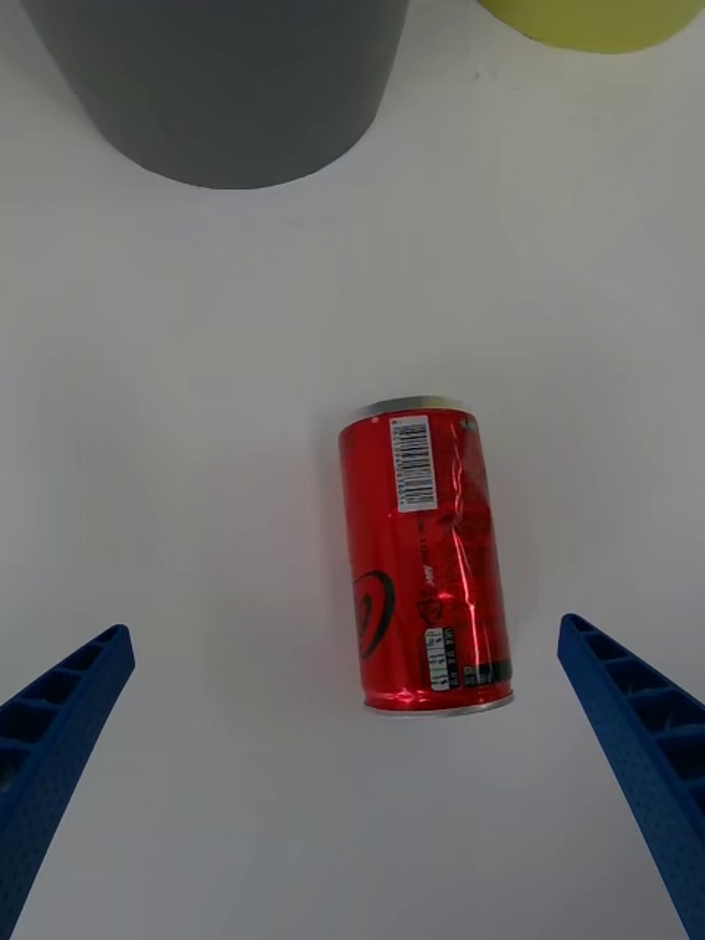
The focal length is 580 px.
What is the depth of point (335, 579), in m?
0.23
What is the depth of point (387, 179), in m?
0.28
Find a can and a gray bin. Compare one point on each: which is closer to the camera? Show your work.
Can: pixel (428, 555), depth ≈ 18.8 cm
Gray bin: pixel (219, 82), depth ≈ 21.3 cm
Comparison: 18.8 < 21.3
Closer to the camera: can
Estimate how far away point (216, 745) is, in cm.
21.3
